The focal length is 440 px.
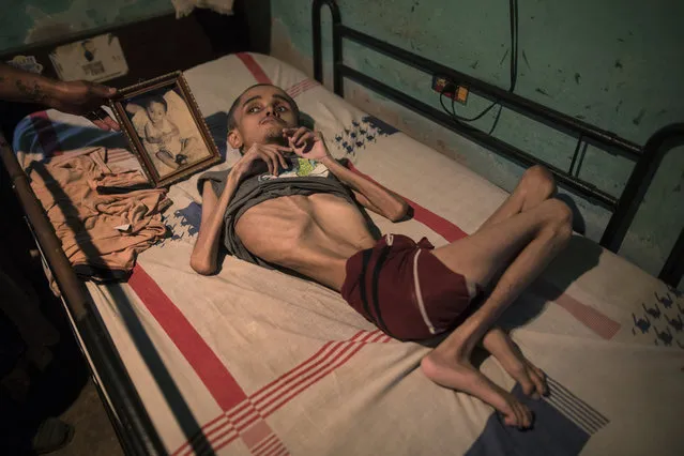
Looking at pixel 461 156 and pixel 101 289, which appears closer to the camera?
pixel 101 289

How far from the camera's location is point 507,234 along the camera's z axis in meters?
1.31

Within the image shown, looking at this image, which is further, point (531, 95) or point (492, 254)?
point (531, 95)

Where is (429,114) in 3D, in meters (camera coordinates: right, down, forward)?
(0.43, -0.56, 2.13)

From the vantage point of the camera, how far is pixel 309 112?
8.00 feet

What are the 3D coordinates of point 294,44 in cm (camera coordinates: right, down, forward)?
(-30, -118, 280)

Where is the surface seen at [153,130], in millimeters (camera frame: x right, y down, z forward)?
(-876, -455, 2029)

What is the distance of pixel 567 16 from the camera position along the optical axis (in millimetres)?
1491

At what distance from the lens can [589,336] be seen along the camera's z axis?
4.50ft

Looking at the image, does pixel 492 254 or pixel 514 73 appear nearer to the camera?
pixel 492 254

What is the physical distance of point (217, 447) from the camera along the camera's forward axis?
1.16 m

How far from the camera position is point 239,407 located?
1241 mm

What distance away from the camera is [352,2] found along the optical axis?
2.26 m

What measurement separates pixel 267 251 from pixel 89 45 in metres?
1.68

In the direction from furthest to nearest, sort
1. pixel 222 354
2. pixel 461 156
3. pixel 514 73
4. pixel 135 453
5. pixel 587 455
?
pixel 461 156 → pixel 514 73 → pixel 222 354 → pixel 587 455 → pixel 135 453

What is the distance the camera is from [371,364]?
51.6 inches

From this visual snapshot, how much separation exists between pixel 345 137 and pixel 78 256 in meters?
1.33

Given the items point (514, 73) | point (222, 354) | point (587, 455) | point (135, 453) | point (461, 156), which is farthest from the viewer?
point (461, 156)

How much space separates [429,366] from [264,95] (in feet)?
4.60

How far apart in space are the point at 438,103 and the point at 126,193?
1511 mm

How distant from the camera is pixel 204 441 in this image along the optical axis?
1.17m

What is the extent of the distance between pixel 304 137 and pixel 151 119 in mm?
730

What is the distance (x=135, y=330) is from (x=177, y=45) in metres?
1.90
